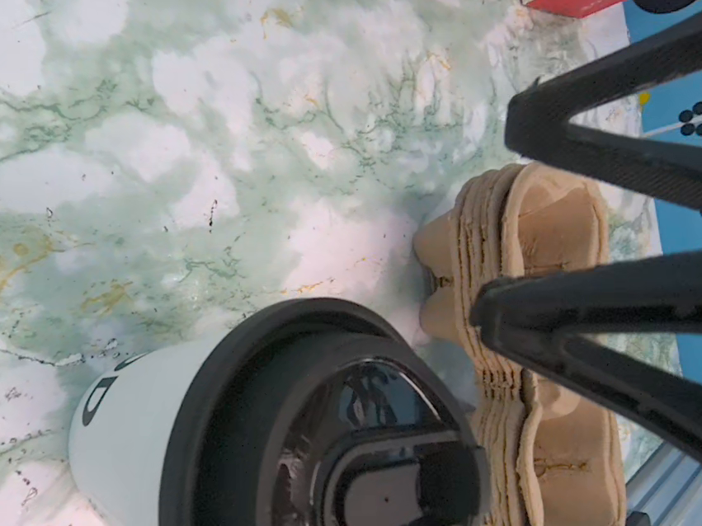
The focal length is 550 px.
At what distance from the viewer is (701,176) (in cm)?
17.1

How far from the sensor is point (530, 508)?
11.42 inches

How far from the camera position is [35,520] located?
0.565 feet

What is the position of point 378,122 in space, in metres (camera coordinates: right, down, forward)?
(0.012, -0.075, 0.347)

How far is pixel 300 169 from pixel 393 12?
0.13 metres

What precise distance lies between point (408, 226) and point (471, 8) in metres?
0.17

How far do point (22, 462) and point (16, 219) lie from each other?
0.08m

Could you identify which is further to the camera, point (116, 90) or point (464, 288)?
point (464, 288)

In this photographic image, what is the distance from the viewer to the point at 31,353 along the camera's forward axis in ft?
0.59

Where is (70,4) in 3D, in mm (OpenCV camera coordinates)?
(-111, -96, 209)

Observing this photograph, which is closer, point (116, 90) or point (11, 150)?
point (11, 150)

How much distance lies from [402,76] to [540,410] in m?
0.20

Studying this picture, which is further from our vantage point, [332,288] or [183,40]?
[332,288]

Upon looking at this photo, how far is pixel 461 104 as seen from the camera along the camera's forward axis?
0.42m

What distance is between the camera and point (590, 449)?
1.180 feet

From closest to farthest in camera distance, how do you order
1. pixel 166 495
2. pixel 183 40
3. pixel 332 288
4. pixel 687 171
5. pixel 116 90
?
pixel 166 495 → pixel 687 171 → pixel 116 90 → pixel 183 40 → pixel 332 288

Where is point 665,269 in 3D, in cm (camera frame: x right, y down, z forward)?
(5.5, 0.2, 11.8)

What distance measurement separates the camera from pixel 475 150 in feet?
1.39

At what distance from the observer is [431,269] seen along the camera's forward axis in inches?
13.95

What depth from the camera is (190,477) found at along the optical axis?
0.11 m

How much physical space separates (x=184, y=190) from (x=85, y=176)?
4.6 cm

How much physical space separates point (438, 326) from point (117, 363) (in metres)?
0.20

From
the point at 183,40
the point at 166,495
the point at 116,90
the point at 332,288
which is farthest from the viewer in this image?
the point at 332,288
